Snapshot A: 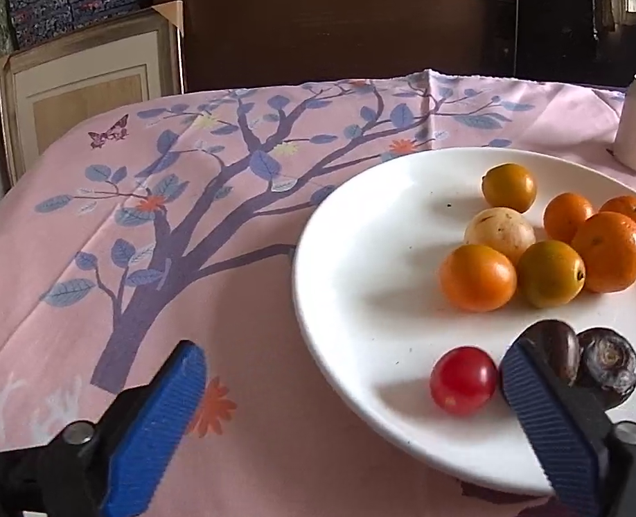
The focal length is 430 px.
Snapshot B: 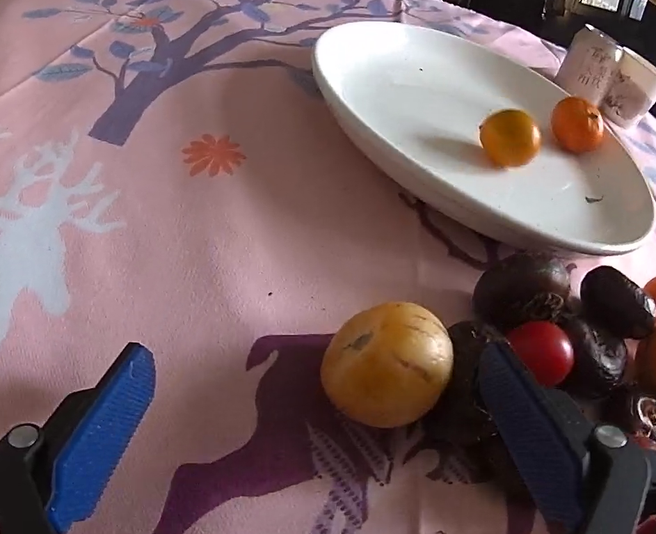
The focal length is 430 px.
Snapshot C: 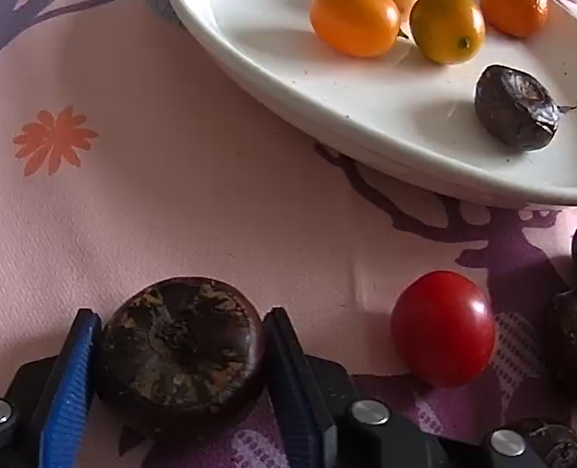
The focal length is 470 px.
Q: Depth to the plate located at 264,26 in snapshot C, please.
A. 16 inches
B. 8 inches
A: B
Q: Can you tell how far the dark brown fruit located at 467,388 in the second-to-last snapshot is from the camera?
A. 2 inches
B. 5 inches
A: B
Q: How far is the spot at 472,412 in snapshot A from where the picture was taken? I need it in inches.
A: 6 inches
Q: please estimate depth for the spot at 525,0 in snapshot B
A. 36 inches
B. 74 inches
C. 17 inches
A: A
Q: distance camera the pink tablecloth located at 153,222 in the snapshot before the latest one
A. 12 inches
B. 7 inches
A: B
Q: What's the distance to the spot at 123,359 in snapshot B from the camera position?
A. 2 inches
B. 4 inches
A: B
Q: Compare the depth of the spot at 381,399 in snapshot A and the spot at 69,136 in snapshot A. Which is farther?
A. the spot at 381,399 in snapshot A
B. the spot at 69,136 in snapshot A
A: B
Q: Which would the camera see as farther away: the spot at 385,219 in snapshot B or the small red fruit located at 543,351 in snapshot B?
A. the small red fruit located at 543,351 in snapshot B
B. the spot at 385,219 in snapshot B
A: B
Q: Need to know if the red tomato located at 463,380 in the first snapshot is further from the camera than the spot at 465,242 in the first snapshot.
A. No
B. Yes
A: A
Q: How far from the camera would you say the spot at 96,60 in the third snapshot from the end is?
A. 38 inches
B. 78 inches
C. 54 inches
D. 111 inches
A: A
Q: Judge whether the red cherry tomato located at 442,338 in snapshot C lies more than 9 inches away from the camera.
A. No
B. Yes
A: A
